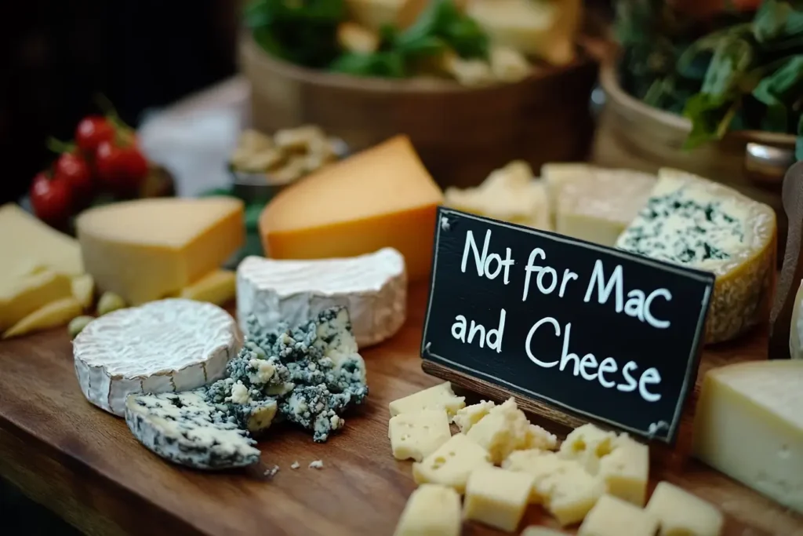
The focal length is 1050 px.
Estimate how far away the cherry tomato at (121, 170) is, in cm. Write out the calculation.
Endpoints: (95, 166), (148, 166)
True size ≈ 4.0 cm
Size in the image = 148 − 95 = 53 px
Depth = focal length × true size ÷ size in the image = 1050 × 4.0 ÷ 53 = 79.2 cm
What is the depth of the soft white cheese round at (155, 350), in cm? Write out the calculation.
Endpoints: (78, 381), (234, 320)
True size ≈ 9.7 cm
Size in the image = √((234 − 78)² + (381 − 320)²) = 168 px
Depth = focal length × true size ÷ size in the image = 1050 × 9.7 ÷ 168 = 60.6 cm
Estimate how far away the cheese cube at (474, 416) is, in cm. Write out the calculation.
Endpoints: (460, 430), (493, 401)
True size ≈ 2.4 cm
Size in the image = √((493 − 460)² + (430 − 401)²) = 44 px
Depth = focal length × true size ÷ size in the image = 1050 × 2.4 ÷ 44 = 57.3 cm
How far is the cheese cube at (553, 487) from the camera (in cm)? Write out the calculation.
Endpoints: (512, 452), (587, 513)
True size ≈ 4.8 cm
Size in the image = √((587 − 512)² + (513 − 452)²) = 97 px
Depth = focal length × true size ÷ size in the image = 1050 × 4.8 ÷ 97 = 52.0 cm
